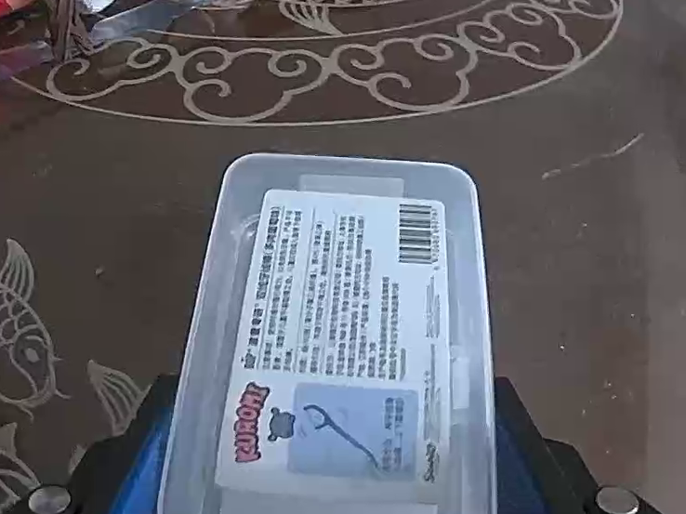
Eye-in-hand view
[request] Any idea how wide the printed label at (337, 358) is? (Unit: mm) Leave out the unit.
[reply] 38
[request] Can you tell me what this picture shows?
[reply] A translucent plastic container holding a printed Kuromi card sits between two black and blue gripper jaws, over a brown surface decorated with pale fish and swirl patterns.
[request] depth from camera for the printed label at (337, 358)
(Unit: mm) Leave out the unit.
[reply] 100
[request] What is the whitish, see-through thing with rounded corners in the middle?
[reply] It is a translucent plastic container with a printed card in it.
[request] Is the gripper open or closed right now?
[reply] The gripper is open, with its two jaws apart on either side of the container.
